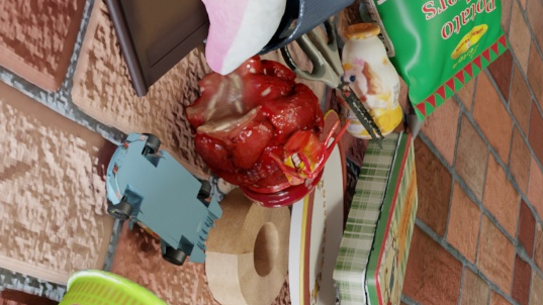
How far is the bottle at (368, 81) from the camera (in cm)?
90.3
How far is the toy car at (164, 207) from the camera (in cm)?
60.7
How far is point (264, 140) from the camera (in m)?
0.621
